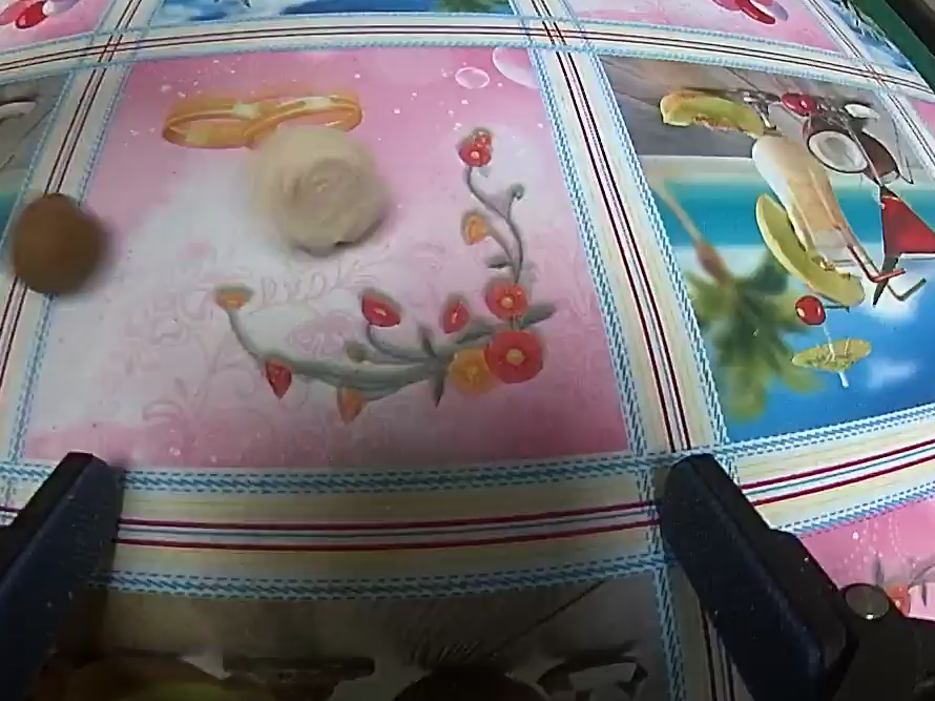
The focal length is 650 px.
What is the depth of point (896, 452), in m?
0.111
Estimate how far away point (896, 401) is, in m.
0.118
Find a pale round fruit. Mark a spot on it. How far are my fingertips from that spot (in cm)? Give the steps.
Where the fingertips would meet: at (393, 458), depth ≈ 12.9 cm
Pale round fruit: at (315, 191), depth ≈ 15.3 cm
Forward = object depth - fingertip depth = 15.3 - 12.9 = 2.4 cm
Right of the fingertips ≈ -1.8 cm
Down from the fingertips ≈ -5.8 cm
Straight-line distance = √(forward² + right² + down²) = √(2.4² + (-1.8)² + (-5.8)²) = 6.5 cm
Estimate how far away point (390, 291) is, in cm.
13.7
